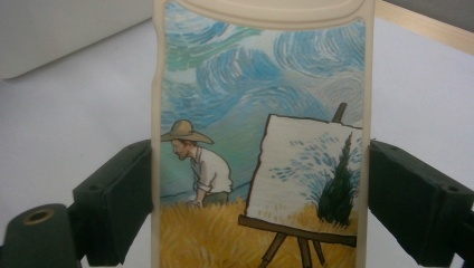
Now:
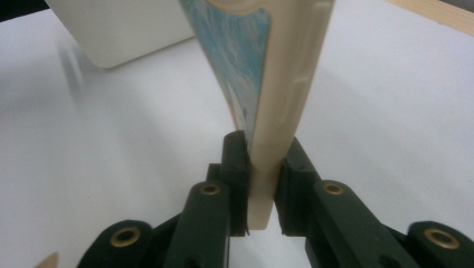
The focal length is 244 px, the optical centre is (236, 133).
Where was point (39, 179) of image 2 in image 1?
out of view
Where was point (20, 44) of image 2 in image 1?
out of view
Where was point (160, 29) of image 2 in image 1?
[73, 27]
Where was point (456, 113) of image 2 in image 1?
[375, 83]
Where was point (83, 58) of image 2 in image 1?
out of view
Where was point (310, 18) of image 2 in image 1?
moved
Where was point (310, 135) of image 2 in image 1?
hidden
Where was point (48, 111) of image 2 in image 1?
out of view
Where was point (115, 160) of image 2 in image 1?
[41, 185]
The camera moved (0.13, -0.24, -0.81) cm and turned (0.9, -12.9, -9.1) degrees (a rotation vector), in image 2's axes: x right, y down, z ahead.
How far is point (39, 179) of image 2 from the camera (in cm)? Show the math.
Match in image 1: out of view, so can't triangulate
Estimated depth ~ 20.9 cm
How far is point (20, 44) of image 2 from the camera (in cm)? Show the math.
Match in image 1: out of view, so can't triangulate
Estimated depth ~ 34.1 cm
